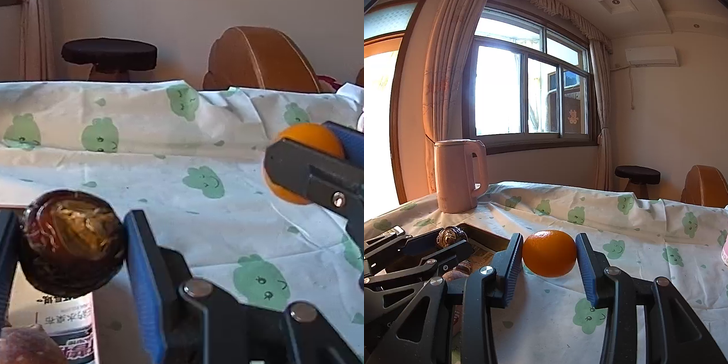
Euclidean distance the dark fruit at x=74, y=241 to the spot at pixel x=22, y=18 - 2389 mm
the dark fruit at x=74, y=241 depth value - 103 mm
the spot at pixel x=104, y=72 distance from viewpoint - 2044 mm
distance the spot at pixel x=220, y=292 to the spot at pixel x=255, y=171 - 354 mm
the spot at pixel x=248, y=84 camera depth - 1446 mm
depth reading for the spot at pixel x=41, y=296 - 213 mm
farther of the spot at pixel x=255, y=171 and the spot at pixel x=220, y=292 - the spot at pixel x=255, y=171
